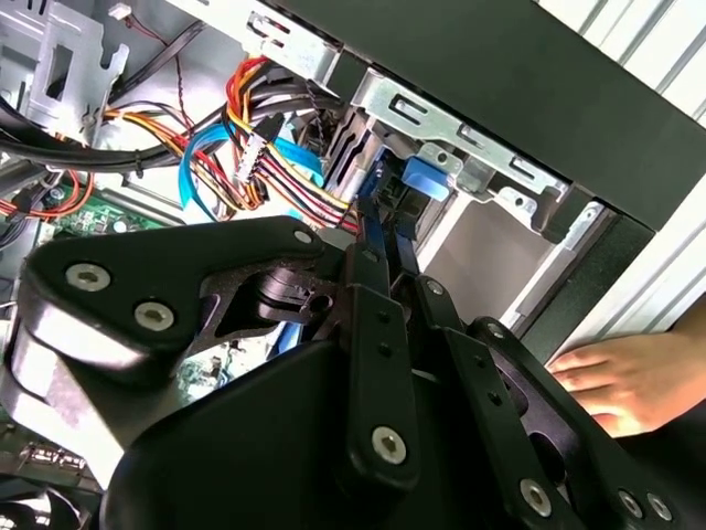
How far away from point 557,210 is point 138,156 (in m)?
0.212

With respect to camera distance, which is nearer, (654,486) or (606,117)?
(654,486)

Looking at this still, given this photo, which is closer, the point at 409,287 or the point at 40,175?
the point at 409,287

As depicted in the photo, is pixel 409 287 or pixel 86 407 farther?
pixel 409 287

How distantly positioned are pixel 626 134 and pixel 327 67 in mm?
100

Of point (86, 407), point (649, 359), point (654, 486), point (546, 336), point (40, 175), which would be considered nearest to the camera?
point (86, 407)

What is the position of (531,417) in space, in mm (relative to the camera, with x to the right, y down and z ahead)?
(42, 37, 102)

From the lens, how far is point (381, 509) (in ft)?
0.202

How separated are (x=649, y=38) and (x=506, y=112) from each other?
24.8 cm

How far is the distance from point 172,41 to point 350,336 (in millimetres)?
254

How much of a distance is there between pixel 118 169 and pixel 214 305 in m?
0.184

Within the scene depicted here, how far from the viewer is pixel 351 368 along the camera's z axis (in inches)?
3.01

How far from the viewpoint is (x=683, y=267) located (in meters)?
0.383

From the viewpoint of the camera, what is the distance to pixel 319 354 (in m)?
0.086

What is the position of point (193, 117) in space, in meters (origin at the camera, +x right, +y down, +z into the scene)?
(-0.102, -0.093, 0.280)

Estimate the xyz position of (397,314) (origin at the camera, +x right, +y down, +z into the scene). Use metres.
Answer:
(0.010, 0.011, 0.096)

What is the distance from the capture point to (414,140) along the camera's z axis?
0.508ft

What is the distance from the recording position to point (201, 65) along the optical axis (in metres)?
0.268

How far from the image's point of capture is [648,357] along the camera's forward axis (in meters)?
0.386

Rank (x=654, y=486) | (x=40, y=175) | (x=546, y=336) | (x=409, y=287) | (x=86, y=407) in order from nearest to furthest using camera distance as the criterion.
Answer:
(x=86, y=407), (x=654, y=486), (x=409, y=287), (x=546, y=336), (x=40, y=175)

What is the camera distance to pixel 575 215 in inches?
6.21

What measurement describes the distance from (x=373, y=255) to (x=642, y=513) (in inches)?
3.18

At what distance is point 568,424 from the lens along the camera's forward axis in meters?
0.094
